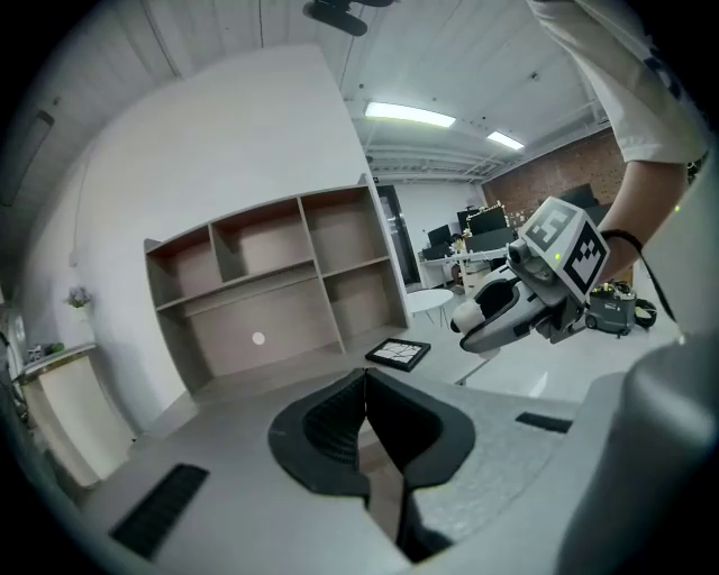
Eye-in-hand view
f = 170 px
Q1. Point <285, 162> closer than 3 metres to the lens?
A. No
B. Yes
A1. B

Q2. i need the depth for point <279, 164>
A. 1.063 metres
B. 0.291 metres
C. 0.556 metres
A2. A

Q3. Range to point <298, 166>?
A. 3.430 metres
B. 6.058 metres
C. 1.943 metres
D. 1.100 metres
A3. D

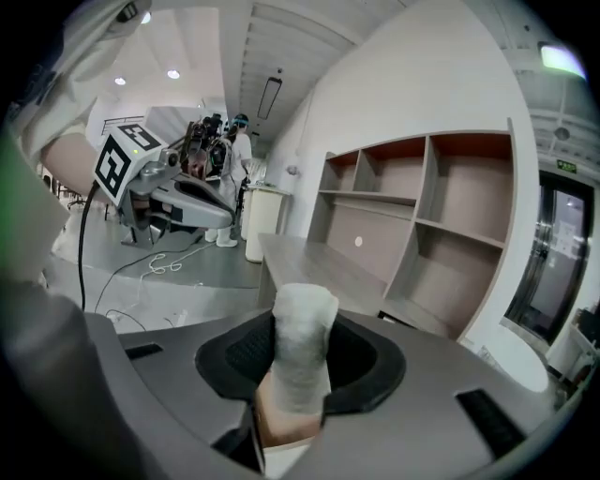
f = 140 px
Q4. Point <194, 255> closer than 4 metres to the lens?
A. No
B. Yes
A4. B

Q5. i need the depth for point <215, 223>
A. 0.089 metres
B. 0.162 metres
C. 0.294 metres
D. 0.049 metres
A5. B

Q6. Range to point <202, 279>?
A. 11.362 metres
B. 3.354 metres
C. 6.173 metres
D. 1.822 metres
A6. D

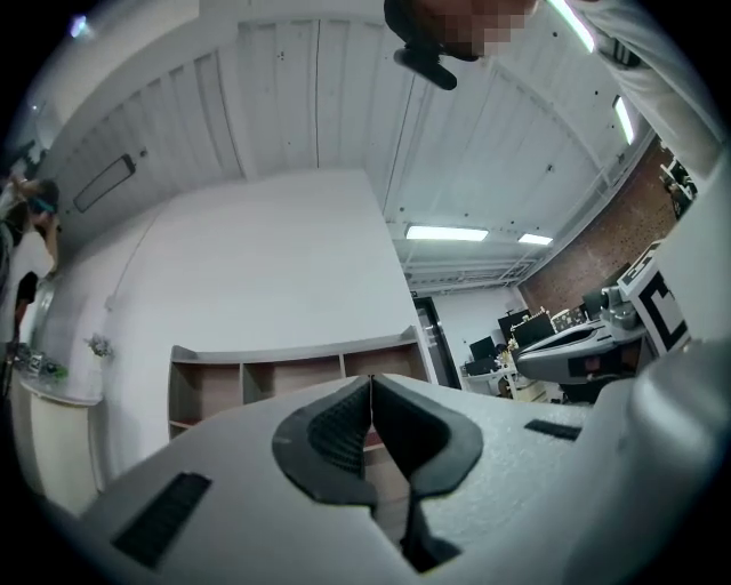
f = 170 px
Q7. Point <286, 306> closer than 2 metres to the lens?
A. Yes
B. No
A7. A

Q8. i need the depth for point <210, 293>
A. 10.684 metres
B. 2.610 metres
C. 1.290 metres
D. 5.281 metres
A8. C

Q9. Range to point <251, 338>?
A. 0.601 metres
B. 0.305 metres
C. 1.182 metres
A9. C

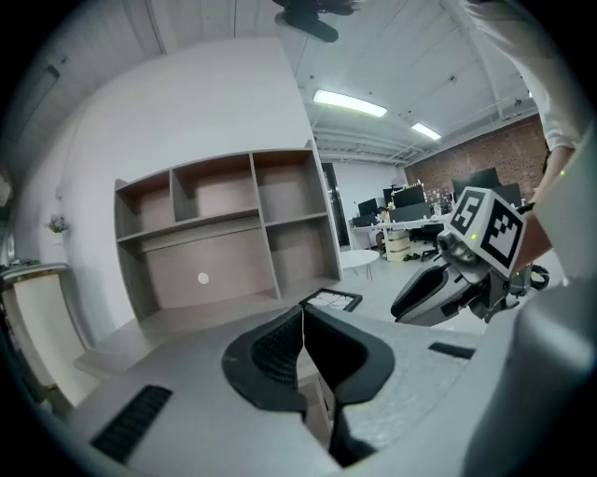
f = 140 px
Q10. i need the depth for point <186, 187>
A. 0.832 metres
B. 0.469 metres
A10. A

